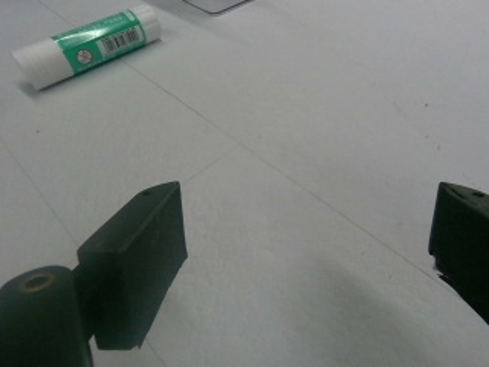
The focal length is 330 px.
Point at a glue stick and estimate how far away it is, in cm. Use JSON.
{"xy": [87, 46], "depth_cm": 21.9}
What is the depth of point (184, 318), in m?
0.13
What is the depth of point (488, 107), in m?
0.20
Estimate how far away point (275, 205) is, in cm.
15.8
